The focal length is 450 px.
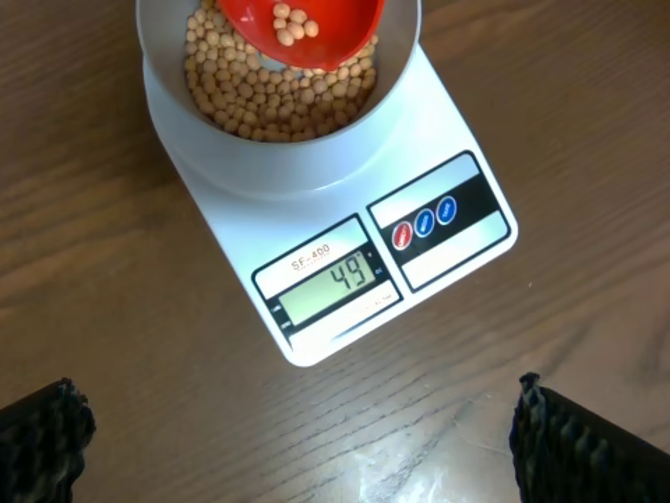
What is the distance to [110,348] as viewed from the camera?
253 mm

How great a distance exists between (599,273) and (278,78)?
22.2cm

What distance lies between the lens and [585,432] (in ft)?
0.258

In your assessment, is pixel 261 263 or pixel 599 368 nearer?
pixel 261 263

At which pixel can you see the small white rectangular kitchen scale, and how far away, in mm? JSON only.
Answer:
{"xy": [303, 232], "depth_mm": 245}

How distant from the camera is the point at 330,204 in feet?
0.811

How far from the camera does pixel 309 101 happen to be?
22.0 cm

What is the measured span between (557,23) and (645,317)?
19.0cm

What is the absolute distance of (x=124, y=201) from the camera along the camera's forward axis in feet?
0.846

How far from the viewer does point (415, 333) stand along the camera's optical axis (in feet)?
0.893

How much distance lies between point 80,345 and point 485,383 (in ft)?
0.781

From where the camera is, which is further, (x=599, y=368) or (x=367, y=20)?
(x=599, y=368)

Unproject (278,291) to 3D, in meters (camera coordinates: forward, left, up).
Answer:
(0.245, 0.031, -0.022)

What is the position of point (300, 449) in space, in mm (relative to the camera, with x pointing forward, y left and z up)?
(261, 20, -115)

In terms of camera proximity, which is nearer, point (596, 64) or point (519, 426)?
point (519, 426)

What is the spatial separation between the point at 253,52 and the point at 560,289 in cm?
22.3

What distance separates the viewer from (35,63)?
0.256 m

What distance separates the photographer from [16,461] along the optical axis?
0.073 meters
